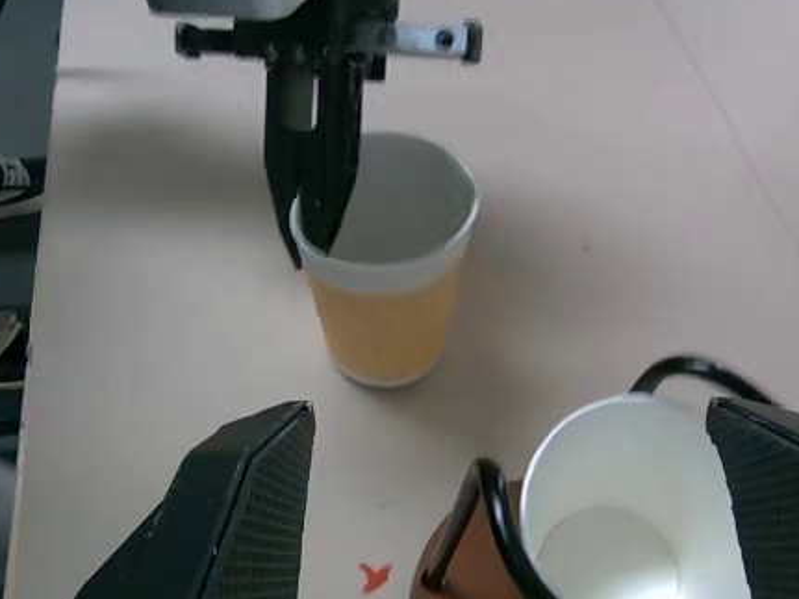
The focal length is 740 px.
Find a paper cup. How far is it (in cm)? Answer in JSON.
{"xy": [384, 286], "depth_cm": 25.9}
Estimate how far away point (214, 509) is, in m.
0.071
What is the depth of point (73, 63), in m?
0.418
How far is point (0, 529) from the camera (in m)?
0.426
